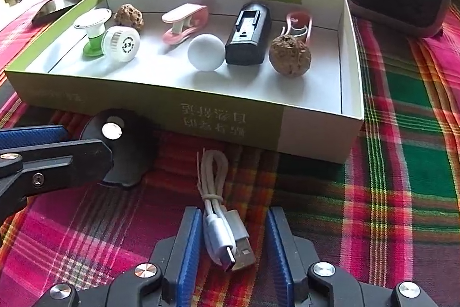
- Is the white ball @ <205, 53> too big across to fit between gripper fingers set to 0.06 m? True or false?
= false
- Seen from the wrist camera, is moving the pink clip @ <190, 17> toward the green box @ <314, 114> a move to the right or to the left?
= right
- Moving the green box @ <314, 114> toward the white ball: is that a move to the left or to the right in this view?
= left
